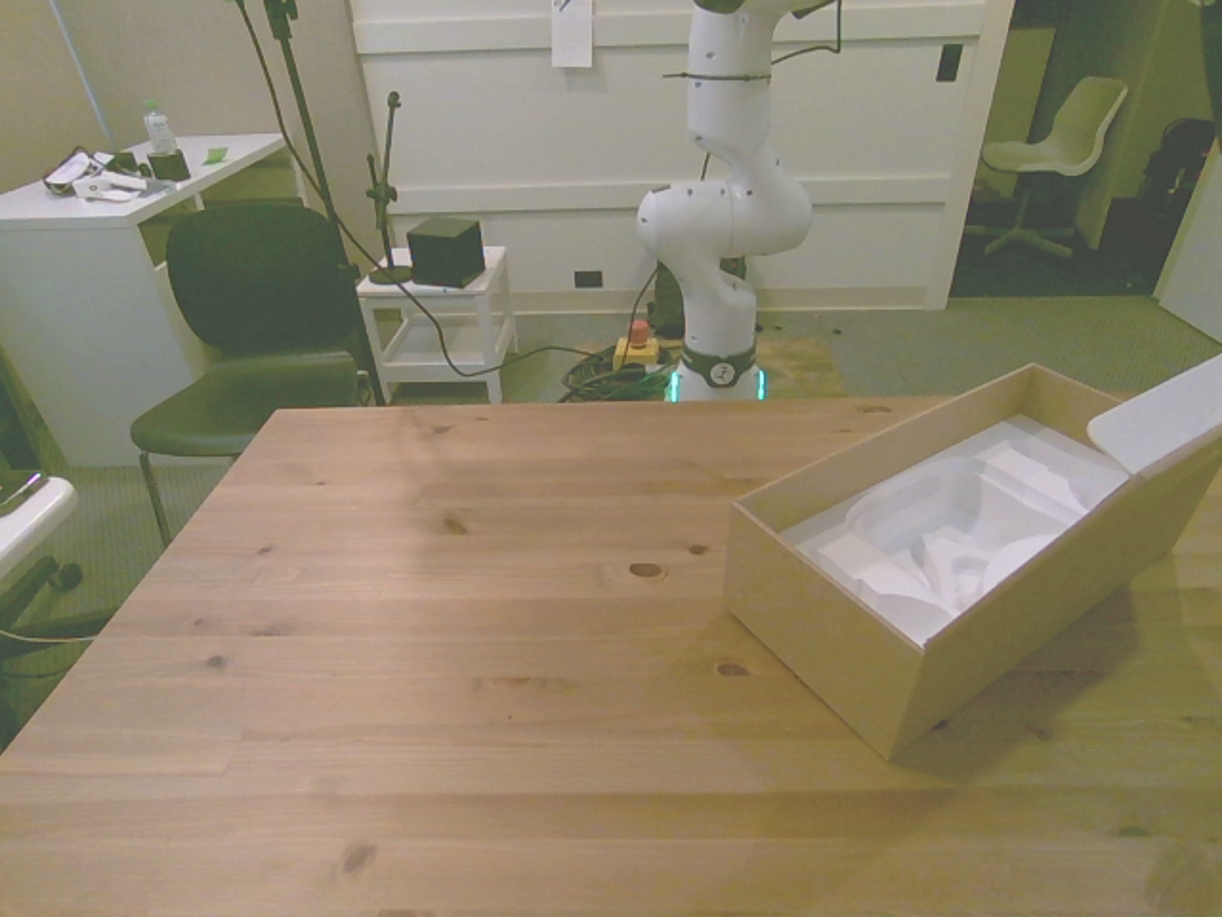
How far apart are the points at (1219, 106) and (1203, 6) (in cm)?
5.8
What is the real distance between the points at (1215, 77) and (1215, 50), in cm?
1.5
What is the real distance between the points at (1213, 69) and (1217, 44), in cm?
1.3
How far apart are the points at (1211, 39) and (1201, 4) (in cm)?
2.1
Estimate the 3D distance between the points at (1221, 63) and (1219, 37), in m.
0.015
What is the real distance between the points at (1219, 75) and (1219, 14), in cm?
3.3
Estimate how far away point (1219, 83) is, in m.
0.435
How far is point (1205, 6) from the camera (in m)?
0.434
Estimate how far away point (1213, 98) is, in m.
0.439
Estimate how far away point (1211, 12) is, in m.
0.432
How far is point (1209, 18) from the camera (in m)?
0.434
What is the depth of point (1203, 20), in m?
0.436
